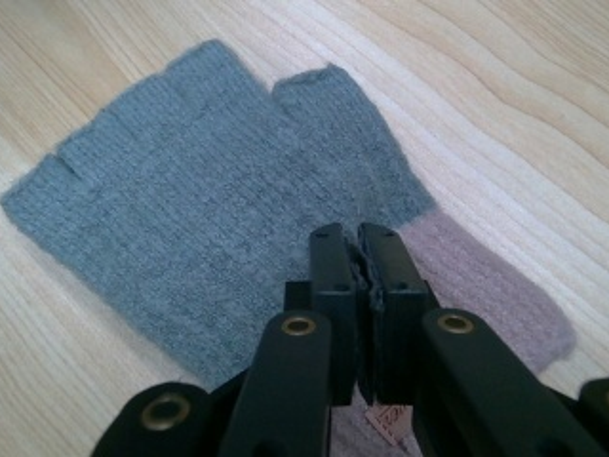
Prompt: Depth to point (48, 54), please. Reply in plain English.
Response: Looking through the camera, point (48, 54) is about 163 millimetres away.

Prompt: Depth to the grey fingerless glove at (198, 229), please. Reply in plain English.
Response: Looking through the camera, the grey fingerless glove at (198, 229) is about 134 millimetres away.

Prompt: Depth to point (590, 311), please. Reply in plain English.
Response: Looking through the camera, point (590, 311) is about 142 millimetres away.

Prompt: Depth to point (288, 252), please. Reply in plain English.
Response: Looking through the camera, point (288, 252) is about 134 millimetres away.

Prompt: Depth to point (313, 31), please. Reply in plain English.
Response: Looking through the camera, point (313, 31) is about 165 millimetres away.

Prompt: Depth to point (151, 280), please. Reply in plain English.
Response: Looking through the camera, point (151, 280) is about 127 millimetres away.

